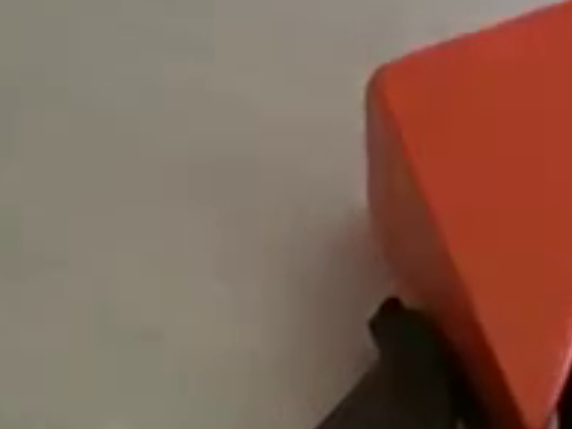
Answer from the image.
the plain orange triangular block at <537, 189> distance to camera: 8.8 cm.
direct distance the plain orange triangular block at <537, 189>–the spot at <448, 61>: 1.8 cm.
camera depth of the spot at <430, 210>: 8.8 cm.
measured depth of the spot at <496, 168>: 9.0 cm.
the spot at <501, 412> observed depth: 8.5 cm.
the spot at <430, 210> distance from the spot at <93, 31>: 5.8 cm.
